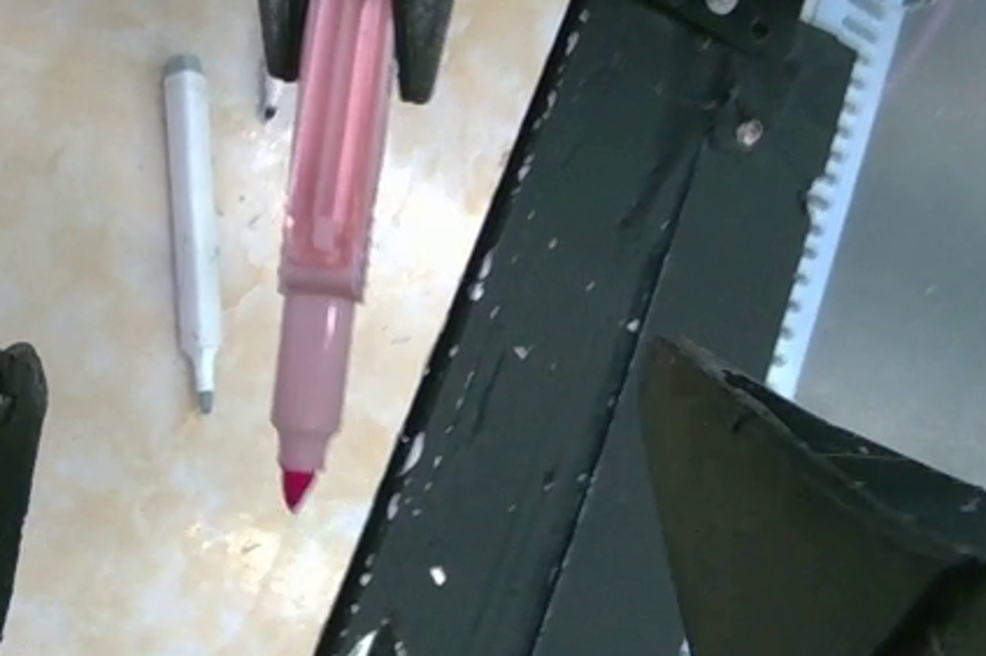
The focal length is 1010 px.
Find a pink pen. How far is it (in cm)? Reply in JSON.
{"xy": [349, 17], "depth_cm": 14.4}
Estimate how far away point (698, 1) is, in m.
0.375
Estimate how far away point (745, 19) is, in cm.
38.0
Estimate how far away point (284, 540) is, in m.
0.313
